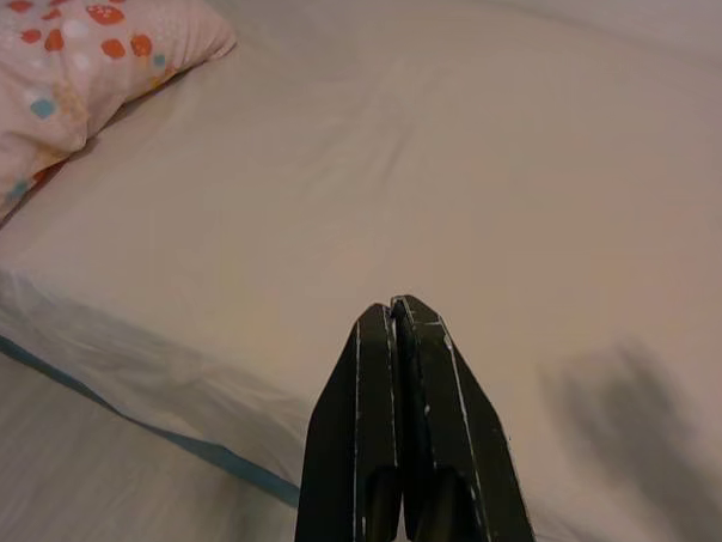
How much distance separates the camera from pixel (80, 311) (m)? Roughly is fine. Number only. 0.48
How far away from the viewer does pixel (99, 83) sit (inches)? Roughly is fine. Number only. 23
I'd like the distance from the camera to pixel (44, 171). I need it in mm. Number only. 578
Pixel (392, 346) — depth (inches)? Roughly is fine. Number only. 3
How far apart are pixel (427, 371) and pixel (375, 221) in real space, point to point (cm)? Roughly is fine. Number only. 42
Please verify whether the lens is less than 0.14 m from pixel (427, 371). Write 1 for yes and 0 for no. 1
